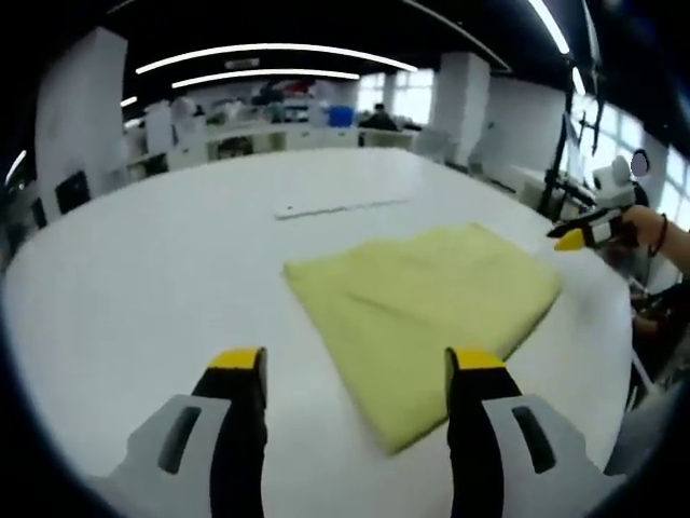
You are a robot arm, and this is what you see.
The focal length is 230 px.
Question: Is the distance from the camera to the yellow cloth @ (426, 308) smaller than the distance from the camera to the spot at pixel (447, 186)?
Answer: Yes

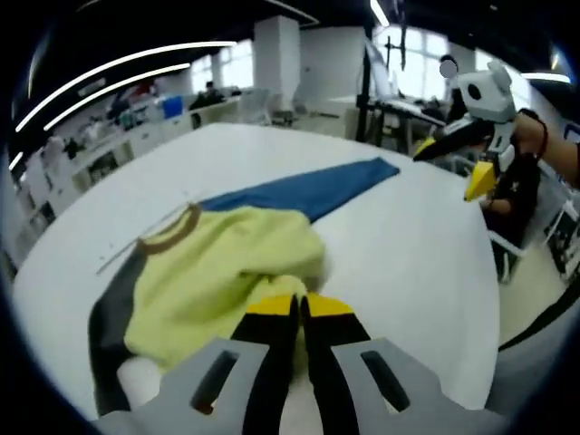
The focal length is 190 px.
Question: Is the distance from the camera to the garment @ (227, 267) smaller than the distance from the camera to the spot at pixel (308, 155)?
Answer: Yes

